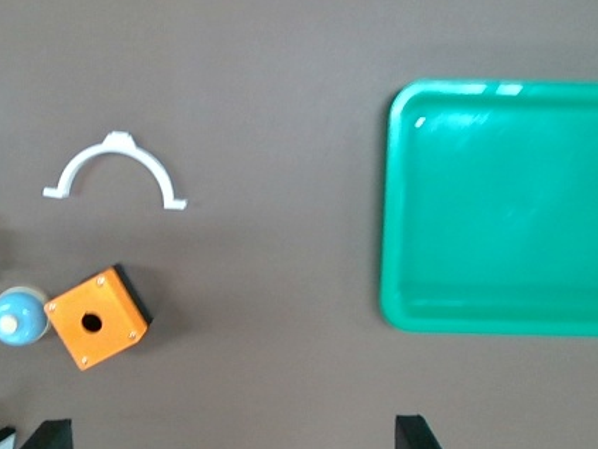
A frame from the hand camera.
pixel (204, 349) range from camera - 61.3 cm
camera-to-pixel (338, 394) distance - 62.5 cm
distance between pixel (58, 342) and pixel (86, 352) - 8.7 cm
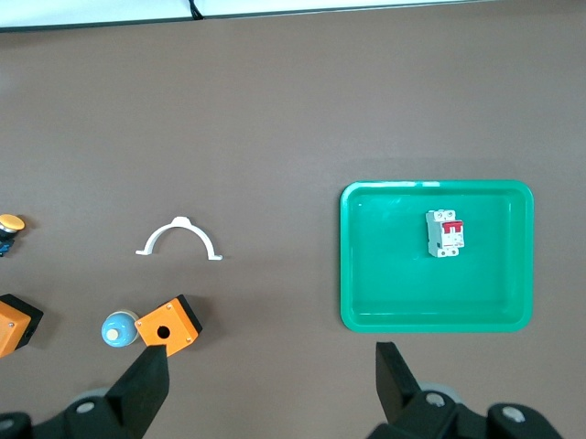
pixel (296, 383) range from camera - 64.5 cm
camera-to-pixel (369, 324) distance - 61.7 cm
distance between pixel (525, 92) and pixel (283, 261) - 52.4 cm
